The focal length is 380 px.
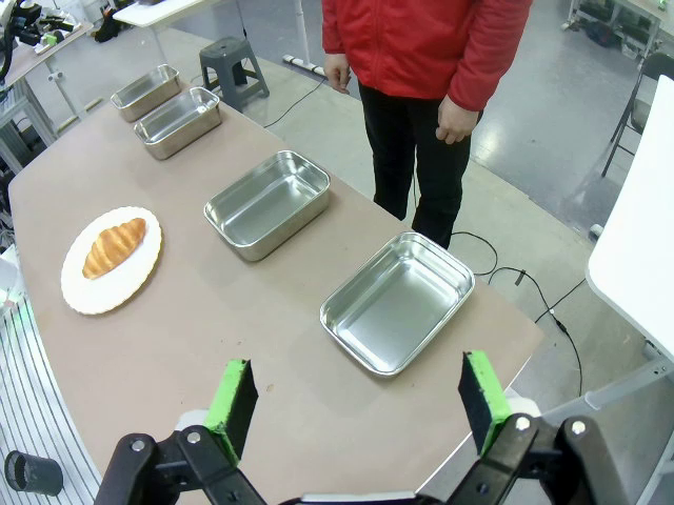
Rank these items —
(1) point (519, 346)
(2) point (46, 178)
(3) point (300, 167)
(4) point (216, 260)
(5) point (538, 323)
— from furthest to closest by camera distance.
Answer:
1. (5) point (538, 323)
2. (2) point (46, 178)
3. (3) point (300, 167)
4. (4) point (216, 260)
5. (1) point (519, 346)

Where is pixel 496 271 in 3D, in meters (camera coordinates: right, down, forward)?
(0.671, 0.051, 1.515)

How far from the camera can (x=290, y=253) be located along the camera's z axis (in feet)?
1.900

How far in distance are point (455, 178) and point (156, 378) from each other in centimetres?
95.2

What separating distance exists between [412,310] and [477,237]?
1233 millimetres

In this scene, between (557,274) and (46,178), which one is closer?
(46,178)

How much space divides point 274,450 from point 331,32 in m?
0.937

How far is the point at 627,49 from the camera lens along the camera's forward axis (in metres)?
2.587

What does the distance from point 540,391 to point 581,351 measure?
10.12 inches

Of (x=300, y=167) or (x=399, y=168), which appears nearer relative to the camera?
(x=300, y=167)

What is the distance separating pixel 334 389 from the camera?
0.461 meters

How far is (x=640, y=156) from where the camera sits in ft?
2.164

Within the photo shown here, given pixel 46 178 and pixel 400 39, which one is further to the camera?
pixel 46 178

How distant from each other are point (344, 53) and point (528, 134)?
154.4cm

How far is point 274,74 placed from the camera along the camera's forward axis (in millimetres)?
2525

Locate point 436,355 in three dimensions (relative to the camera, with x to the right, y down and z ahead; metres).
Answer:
(0.129, 0.124, 0.475)

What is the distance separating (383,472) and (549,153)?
2.068 meters

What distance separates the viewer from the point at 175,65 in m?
2.787

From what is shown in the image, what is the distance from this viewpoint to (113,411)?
0.456 meters

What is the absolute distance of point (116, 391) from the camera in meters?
0.473

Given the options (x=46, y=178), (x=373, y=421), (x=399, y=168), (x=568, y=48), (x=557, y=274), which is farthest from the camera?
(x=568, y=48)

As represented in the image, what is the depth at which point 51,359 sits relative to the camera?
0.505m

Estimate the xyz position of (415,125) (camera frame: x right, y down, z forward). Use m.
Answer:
(0.206, -0.357, 0.956)
